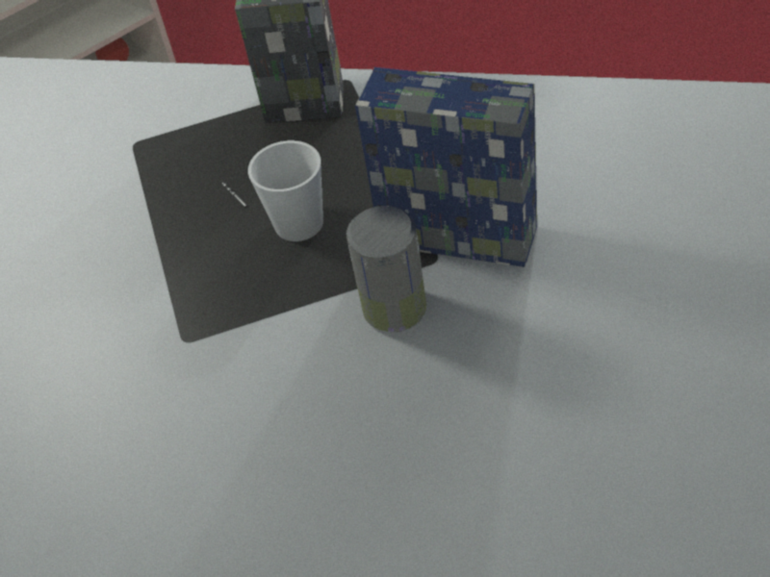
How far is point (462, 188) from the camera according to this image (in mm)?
1082

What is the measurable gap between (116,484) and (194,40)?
6.983ft

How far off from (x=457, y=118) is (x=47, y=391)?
49.5 centimetres

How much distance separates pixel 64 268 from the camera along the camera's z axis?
1.224 metres

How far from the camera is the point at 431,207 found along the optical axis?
1117 mm

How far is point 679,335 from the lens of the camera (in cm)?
106.6

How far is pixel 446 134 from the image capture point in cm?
103.3

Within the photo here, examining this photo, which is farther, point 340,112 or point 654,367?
point 340,112

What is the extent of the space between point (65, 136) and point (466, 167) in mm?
578

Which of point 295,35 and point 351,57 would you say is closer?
point 295,35

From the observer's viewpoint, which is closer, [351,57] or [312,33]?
[312,33]

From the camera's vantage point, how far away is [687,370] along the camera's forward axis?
1.038 meters

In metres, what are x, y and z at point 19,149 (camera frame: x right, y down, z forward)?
(-0.455, -0.173, 1.370)

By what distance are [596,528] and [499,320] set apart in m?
0.245

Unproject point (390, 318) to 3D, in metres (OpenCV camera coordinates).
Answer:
(0.005, 0.030, 1.088)

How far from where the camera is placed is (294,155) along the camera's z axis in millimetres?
1193

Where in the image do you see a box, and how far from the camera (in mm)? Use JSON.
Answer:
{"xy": [454, 160], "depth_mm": 1056}

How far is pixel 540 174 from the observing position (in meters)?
1.232
